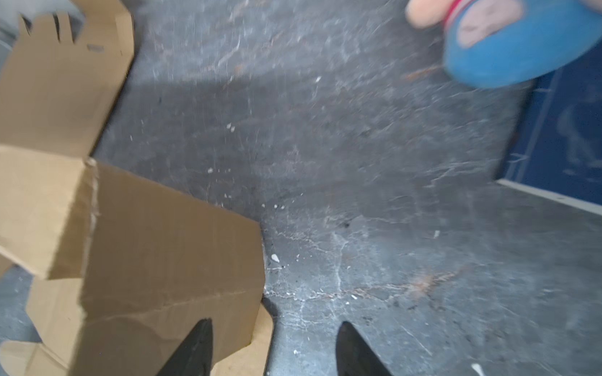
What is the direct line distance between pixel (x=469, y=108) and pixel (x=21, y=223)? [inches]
11.6 in
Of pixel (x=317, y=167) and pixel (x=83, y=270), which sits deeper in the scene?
pixel (x=317, y=167)
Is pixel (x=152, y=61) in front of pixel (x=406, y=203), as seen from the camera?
no
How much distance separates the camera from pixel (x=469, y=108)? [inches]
8.4 in
